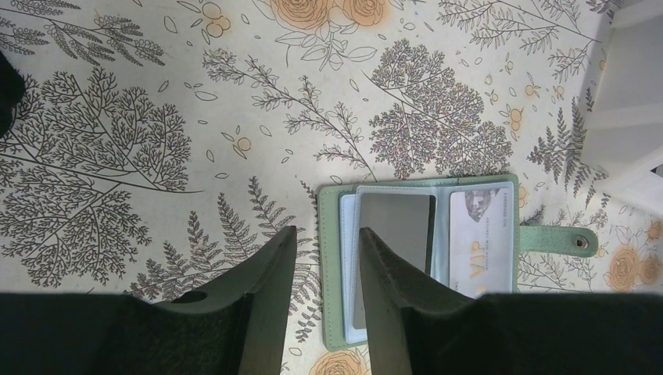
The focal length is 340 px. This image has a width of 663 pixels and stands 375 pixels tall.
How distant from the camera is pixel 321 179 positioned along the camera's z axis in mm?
204

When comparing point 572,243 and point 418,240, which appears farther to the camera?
point 572,243

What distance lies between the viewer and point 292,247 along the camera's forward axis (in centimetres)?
13.7

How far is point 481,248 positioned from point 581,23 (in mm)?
206

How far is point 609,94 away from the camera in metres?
0.274

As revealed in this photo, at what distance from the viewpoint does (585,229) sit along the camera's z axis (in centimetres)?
23.4

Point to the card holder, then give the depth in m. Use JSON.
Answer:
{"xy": [440, 234], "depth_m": 0.225}

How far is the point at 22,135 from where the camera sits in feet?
0.504

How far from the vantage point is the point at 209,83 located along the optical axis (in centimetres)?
17.9

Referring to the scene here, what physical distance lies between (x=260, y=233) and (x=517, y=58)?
0.226m

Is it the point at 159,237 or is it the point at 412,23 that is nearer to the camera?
the point at 159,237

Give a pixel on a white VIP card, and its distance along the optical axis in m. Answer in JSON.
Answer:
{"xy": [481, 241], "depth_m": 0.236}

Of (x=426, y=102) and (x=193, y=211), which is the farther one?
(x=426, y=102)

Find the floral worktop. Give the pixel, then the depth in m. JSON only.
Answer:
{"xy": [156, 117], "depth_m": 0.172}

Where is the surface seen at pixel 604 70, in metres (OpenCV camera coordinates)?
(0.232, -0.103, 0.284)

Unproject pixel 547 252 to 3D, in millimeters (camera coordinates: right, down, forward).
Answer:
(165, 47, 256)

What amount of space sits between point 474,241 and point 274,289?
0.181 metres

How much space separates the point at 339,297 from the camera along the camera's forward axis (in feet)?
0.694

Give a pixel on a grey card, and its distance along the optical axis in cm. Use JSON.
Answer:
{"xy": [395, 223], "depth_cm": 21.3}

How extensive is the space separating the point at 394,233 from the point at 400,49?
119mm

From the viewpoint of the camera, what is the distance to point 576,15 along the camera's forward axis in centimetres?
26.9
